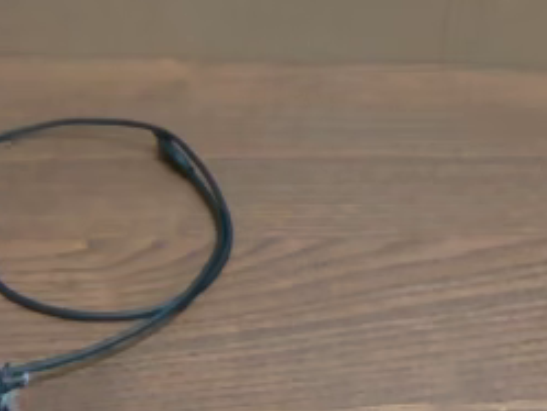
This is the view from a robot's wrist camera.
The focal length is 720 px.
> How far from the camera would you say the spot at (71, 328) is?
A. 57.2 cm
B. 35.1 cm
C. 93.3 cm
B
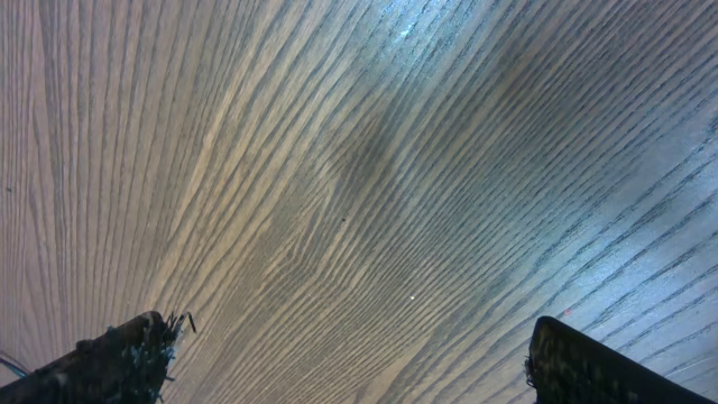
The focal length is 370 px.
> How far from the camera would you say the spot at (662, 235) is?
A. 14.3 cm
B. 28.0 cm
A
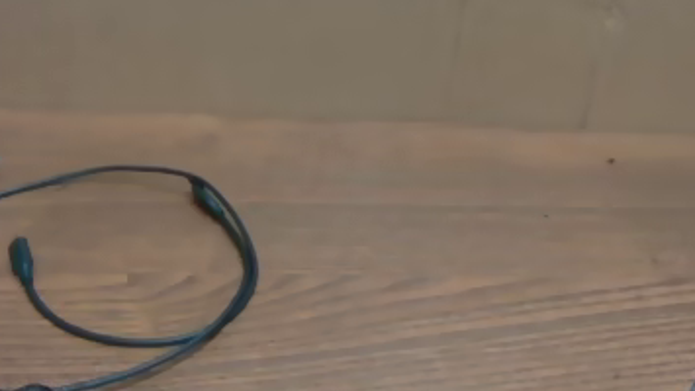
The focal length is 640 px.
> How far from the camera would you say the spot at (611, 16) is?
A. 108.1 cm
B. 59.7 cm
B
